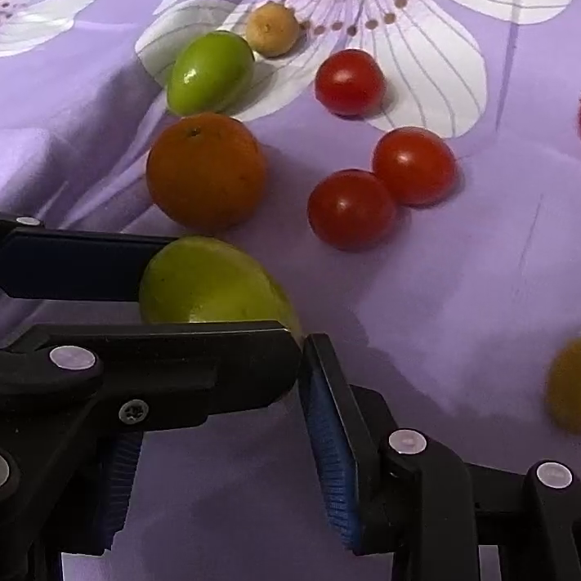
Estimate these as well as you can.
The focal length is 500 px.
Given a maximum jaw aperture of 71 mm, is the fruit @ [203, 164] narrow enough to be grasped between the jaws?
Yes

which way would the fruit @ [203, 164] have to go, left or right, to be in the middle of the frame horizontally?
Right

